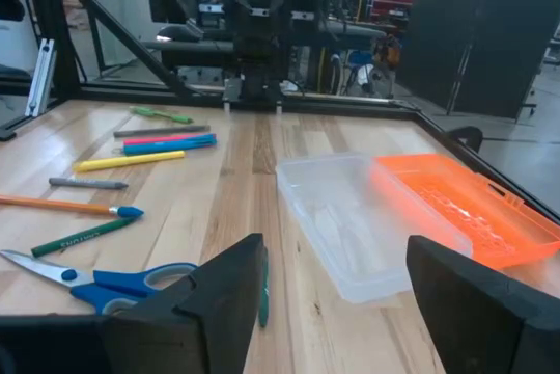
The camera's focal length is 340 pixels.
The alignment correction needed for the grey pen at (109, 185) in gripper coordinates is 24.2 cm left and 7.9 cm down.
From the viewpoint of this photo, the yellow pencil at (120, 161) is 44.2 cm away.
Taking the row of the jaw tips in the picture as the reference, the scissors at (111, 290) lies below it.
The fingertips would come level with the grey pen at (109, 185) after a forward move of 27.6 cm.
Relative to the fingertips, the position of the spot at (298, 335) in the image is lower.
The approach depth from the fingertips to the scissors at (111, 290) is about 12.3 cm.
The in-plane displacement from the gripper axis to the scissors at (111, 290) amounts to 16.3 cm left and 11.1 cm down.
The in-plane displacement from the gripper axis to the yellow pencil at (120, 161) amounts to 25.4 cm left and 6.5 cm down.
